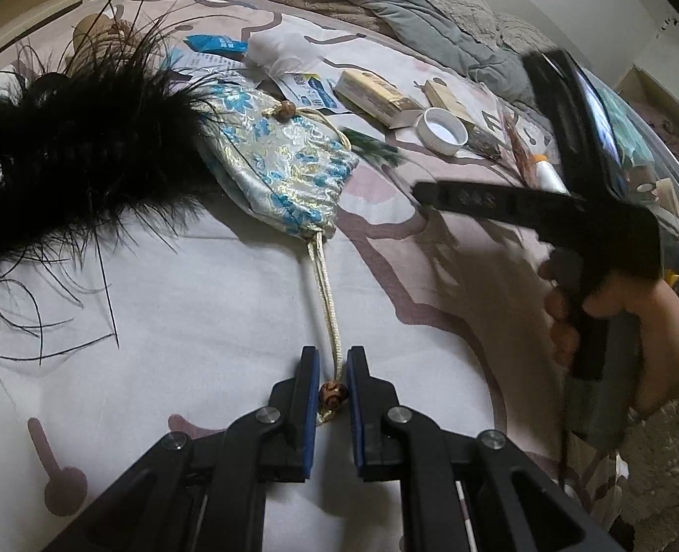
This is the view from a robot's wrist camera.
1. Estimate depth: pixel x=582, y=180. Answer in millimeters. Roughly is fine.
95 mm
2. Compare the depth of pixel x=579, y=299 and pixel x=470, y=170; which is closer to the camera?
Pixel x=579, y=299
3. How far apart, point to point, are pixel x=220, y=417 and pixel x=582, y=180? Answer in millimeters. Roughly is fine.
169 mm
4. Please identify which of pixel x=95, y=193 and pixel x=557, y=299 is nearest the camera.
Pixel x=95, y=193
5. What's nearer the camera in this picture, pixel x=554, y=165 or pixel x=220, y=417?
Pixel x=220, y=417
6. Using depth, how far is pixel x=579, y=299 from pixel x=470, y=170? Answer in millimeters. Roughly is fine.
180 mm
